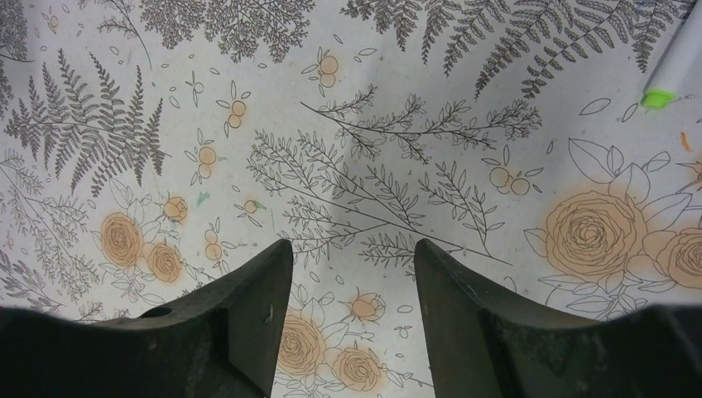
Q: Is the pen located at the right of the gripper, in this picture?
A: yes
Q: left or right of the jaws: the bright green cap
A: right
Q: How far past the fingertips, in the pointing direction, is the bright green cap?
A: 4.3 centimeters
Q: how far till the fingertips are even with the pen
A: 5.0 centimeters
